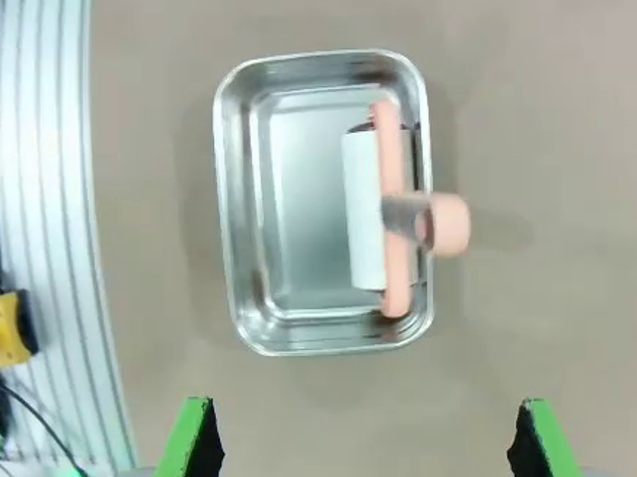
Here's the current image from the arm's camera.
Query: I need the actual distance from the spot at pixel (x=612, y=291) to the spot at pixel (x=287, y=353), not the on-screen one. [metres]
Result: 0.251
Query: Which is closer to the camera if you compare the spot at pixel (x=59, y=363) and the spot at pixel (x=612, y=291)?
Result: spot at pixel (x=612, y=291)
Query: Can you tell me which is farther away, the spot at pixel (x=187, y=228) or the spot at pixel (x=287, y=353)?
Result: spot at pixel (x=187, y=228)
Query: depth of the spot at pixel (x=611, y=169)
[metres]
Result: 0.353
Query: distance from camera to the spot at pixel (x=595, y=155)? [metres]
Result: 0.353
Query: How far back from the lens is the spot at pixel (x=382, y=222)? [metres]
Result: 0.297
